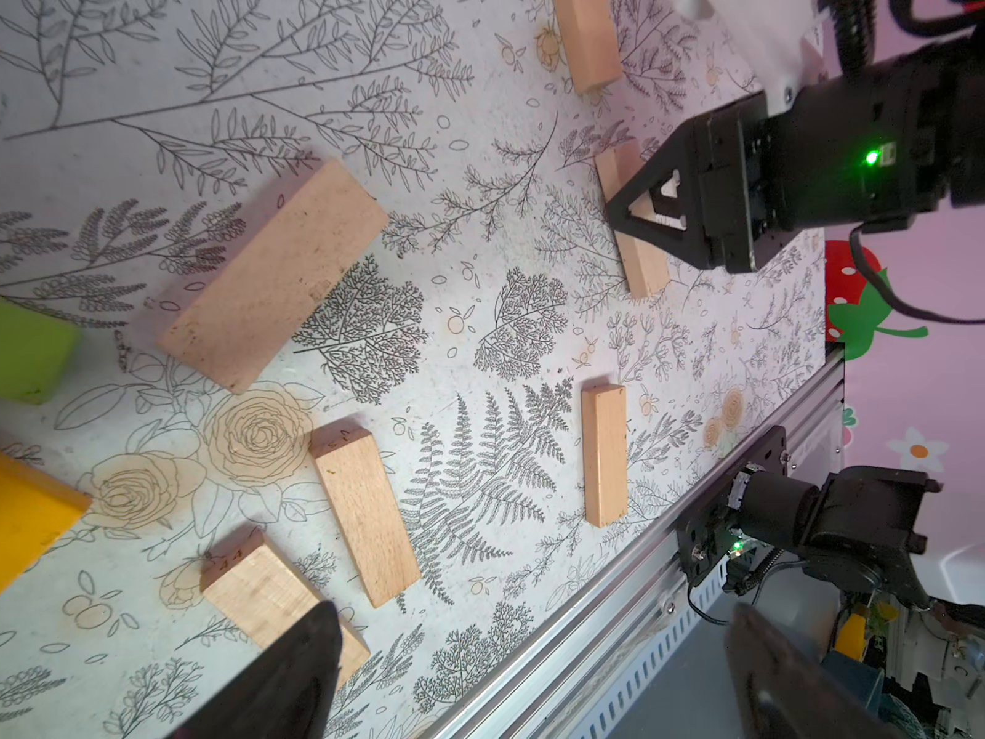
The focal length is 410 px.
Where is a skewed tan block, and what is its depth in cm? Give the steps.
Position in the image: (234, 329)
Edges: (197, 369), (362, 188)
Apparent span = √((362 − 197)² + (369 − 188)²) = 245 px
True span ≈ 8.7 cm
Depth = focal length × true span / apparent span = 410 × 8.7 / 245 = 14.6 cm
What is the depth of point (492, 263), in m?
0.223
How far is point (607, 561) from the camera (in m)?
0.314
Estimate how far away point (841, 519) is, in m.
0.330
